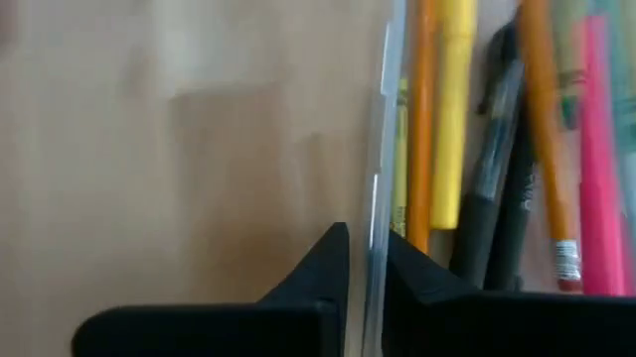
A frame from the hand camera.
Say whether the surface at column 77, row 312 is located less than 200 millimetres from the camera that shot this. Yes.
Need to know the nearer one: the surface at column 468, row 14 or the surface at column 392, row 249. The surface at column 392, row 249.
What's farther from the viewpoint: the surface at column 99, row 285 or the box at pixel column 383, row 149? The box at pixel column 383, row 149.
distance from camera to the surface at column 167, row 119? 109 millimetres.
What's the camera's distance to the surface at column 561, row 204? 119 millimetres.
How far is the surface at column 33, row 135 from where the picture was taken? 99 millimetres.
